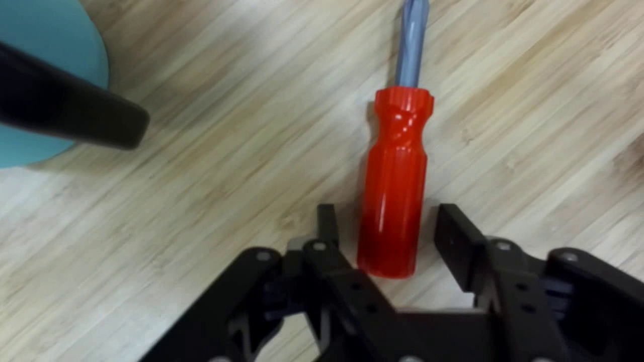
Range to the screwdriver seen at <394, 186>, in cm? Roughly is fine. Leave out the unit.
15
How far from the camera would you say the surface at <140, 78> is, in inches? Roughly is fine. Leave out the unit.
7
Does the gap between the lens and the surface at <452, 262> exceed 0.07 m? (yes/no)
Yes.
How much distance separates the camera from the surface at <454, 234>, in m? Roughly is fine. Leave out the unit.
0.15
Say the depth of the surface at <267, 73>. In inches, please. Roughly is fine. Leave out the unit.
7
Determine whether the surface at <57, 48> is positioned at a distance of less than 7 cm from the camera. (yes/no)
No.
